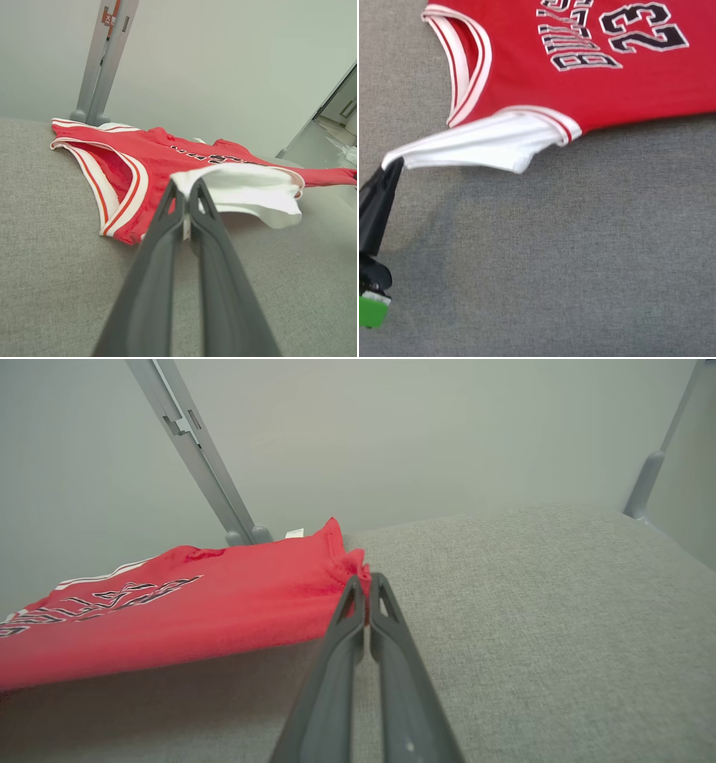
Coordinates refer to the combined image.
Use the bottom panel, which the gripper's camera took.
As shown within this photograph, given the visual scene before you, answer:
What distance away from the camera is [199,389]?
0.484 m

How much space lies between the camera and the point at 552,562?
0.237 m

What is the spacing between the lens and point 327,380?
48.4 cm

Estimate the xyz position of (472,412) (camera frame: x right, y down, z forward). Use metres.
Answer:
(0.221, -0.285, 0.524)

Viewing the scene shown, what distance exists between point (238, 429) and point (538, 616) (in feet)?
1.881

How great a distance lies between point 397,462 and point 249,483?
32.4 cm

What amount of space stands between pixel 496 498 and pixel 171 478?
0.727 meters

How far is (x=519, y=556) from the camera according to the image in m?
0.249

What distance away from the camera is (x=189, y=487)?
1.968 ft

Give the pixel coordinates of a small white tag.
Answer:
(293, 533)

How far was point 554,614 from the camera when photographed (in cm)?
19.7

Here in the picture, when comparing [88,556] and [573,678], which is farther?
[88,556]

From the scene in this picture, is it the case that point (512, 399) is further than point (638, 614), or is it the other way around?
point (512, 399)

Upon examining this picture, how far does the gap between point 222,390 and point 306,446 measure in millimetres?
173

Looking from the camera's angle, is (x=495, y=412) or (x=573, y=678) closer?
(x=573, y=678)

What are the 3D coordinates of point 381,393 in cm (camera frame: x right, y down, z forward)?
(4.4, -30.6, 49.9)

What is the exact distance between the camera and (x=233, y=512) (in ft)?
2.113

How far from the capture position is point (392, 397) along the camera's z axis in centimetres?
50.4
